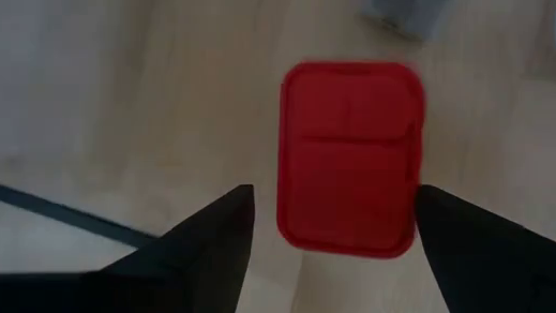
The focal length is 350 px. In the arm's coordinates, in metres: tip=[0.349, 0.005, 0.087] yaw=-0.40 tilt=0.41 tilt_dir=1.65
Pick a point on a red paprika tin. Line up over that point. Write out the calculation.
Red paprika tin: pixel (350, 157)
Spot straight below the gripper: (338, 200)
Gap right in the picture ≈ 0.005 m
Gap up in the picture ≈ 0.014 m
Picture right, in the arm's axes = (cos(yaw), sin(yaw)) = (cos(-0.40), sin(-0.40)) = (0.921, -0.389)
Picture up, in the arm's axes = (-sin(yaw), cos(yaw)) = (0.389, 0.921)
Move = gap right × picture right + gap up × picture up = 0.005 × (0.921, -0.389) + 0.014 × (0.389, 0.921) = (0.010, 0.011) m
New position = tip + move = (0.349, 0.005) + (0.010, 0.011) = (0.359, 0.016) m
Distance to move = √(0.010² + 0.011²) = 0.015 m
Lined up already (within 0.02 m)? 0.015 < 0.02, so yes
